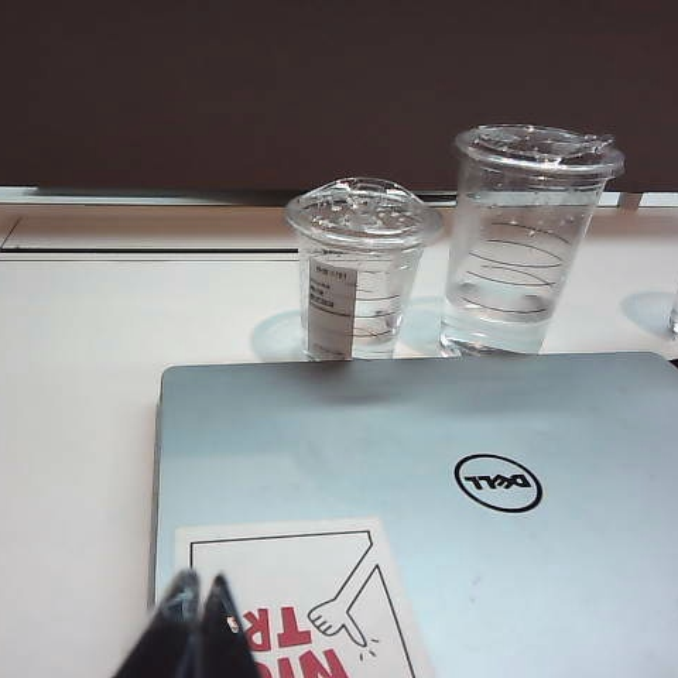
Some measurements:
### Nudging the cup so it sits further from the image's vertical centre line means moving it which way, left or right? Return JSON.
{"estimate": "right"}

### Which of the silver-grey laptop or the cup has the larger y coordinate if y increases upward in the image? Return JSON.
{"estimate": "the cup"}

